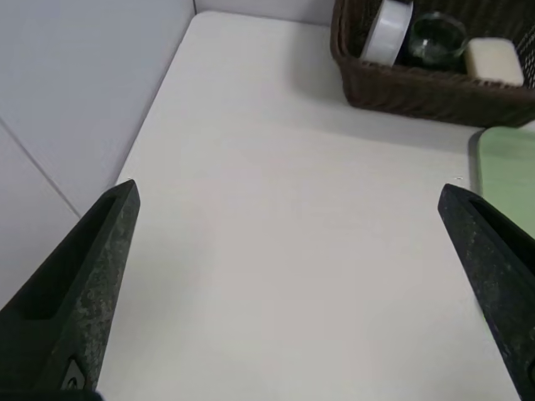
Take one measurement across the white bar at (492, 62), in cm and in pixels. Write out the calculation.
True span ≈ 6.9 cm
Edge pixels: (465, 62), (519, 62)
Span in pixels = 519 - 465 = 54 px
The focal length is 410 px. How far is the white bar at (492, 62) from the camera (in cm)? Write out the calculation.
Depth = focal length × true span / span in pixels = 410 × 6.9 / 54 = 52.4 cm
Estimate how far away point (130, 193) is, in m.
0.11
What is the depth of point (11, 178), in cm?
32.0
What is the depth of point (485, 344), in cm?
38.9
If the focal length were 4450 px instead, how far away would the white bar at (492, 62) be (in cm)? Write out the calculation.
Depth = focal length × true span / span in pixels = 4450 × 6.9 / 54 = 568.6 cm
